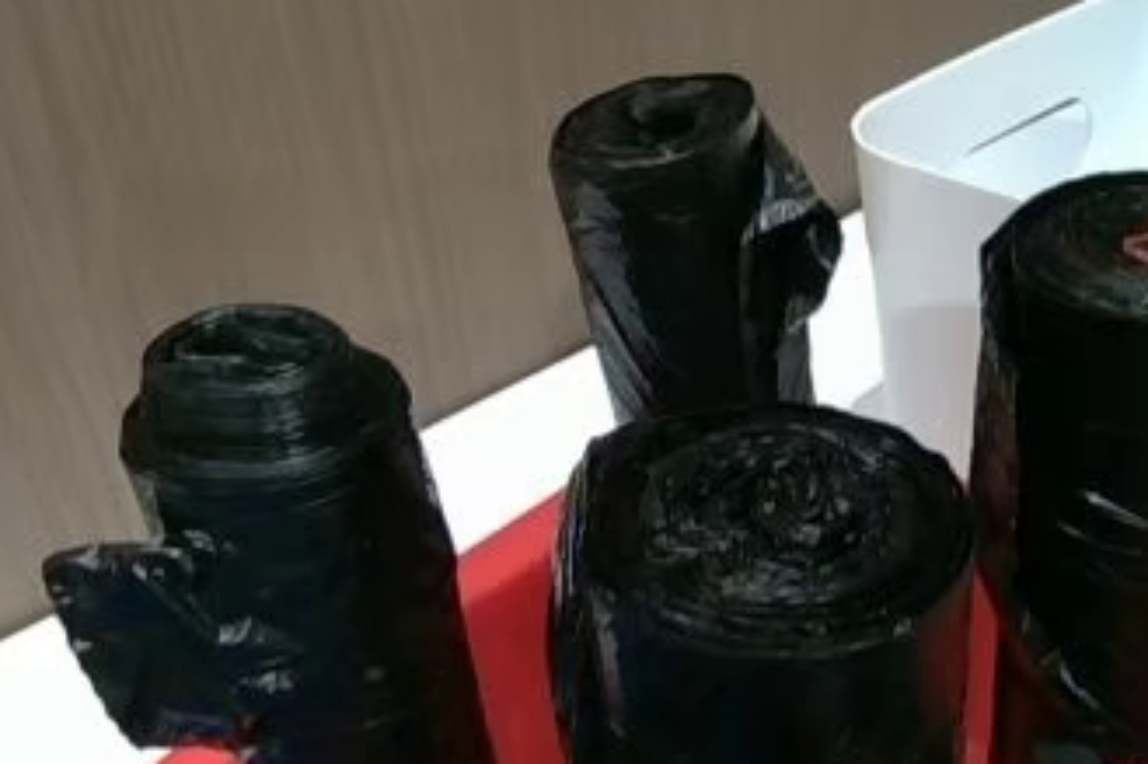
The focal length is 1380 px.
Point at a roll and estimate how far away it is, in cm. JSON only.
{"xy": [758, 563], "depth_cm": 14.0}
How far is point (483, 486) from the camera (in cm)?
44.4
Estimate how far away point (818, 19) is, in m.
0.539
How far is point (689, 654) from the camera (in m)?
0.132
